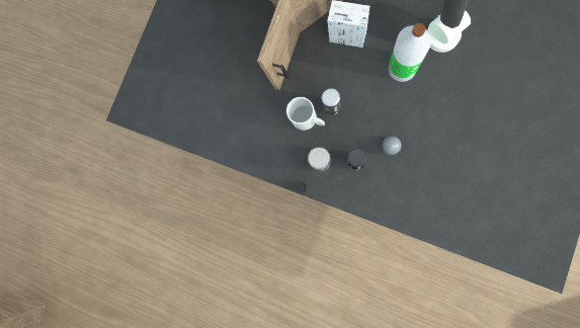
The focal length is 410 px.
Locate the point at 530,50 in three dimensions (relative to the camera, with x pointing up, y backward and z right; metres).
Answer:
(0.352, -1.243, 0.744)

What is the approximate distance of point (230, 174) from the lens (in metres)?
2.049

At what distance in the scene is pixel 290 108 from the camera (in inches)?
49.29

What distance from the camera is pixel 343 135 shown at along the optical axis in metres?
1.300

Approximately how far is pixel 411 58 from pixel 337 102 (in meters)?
0.237

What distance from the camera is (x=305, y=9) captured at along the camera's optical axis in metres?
1.223

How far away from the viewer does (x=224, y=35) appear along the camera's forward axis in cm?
138.2

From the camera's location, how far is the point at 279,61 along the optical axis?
1.220 meters

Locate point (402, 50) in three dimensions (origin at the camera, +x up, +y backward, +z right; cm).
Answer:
(29.9, -105.9, 29.5)

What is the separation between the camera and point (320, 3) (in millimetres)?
1251

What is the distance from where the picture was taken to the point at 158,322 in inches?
80.25

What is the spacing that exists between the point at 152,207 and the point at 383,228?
1.136 metres

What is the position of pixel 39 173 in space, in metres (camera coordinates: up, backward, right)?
(-0.048, -2.188, -1.314)

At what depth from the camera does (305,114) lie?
131.8cm
